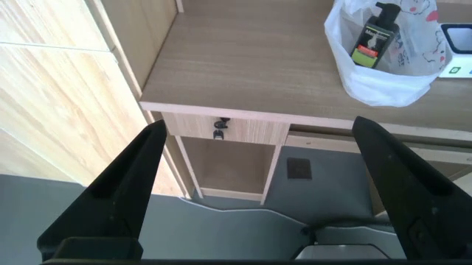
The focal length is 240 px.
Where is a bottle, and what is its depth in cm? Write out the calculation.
Location: (380, 29)
Opposite edges: (363, 27), (391, 42)
Apparent span = √((391 - 363)² + (42 - 27)²) = 32 px
Real span ≈ 5.8 cm
Depth = focal length · real span / apparent span = 240 · 5.8 / 32 = 43.5 cm
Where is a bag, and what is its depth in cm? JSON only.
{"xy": [392, 85], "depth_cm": 41.2}
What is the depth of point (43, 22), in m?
0.35
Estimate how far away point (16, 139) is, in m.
0.71
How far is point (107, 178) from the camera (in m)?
0.09
